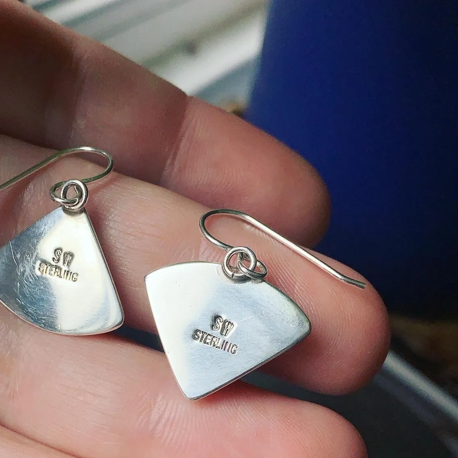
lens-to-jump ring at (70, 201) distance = 12.8 cm
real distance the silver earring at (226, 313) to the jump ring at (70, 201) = 2.8 cm
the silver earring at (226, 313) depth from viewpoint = 12.4 cm
